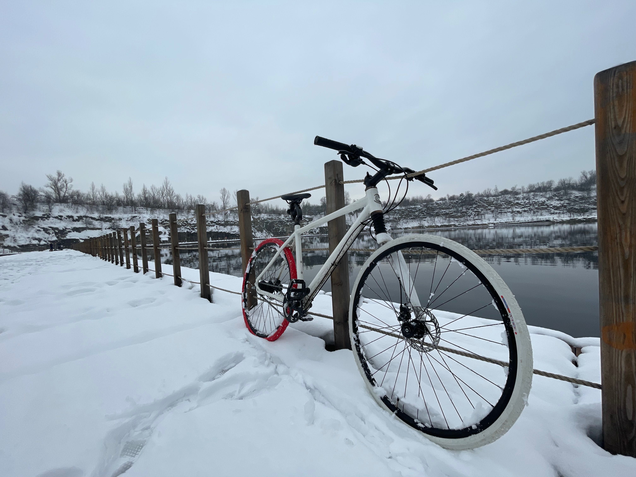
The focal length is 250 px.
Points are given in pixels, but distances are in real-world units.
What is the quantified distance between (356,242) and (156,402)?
129 cm

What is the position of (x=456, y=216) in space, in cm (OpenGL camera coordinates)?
(135, 21, -245)

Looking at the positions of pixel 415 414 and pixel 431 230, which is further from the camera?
pixel 431 230

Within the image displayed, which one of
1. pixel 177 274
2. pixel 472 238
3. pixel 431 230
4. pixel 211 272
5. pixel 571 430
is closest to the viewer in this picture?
pixel 571 430

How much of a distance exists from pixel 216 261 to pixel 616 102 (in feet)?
44.9

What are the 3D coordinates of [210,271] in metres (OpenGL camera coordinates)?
(-3.03, -0.93, -7.03)

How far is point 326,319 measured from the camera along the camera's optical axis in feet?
7.12

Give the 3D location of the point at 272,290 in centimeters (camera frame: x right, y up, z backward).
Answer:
(-34, -39, -187)

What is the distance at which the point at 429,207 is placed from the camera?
2.27 m

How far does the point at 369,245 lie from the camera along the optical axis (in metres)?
3.99

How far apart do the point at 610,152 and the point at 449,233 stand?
4.47ft

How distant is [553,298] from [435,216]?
299 cm

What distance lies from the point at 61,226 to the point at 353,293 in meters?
54.0

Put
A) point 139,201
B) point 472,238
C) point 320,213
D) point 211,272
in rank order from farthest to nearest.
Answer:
point 139,201
point 211,272
point 472,238
point 320,213

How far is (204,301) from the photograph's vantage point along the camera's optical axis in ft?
9.34

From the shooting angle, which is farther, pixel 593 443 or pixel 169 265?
pixel 169 265

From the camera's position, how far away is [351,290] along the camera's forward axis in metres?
1.43

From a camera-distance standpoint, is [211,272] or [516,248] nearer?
[516,248]

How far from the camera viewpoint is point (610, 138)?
79 centimetres

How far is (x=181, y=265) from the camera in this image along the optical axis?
35.4ft

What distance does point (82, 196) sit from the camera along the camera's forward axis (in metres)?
47.9

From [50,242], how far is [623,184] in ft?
168

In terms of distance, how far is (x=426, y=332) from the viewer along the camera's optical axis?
1005 mm
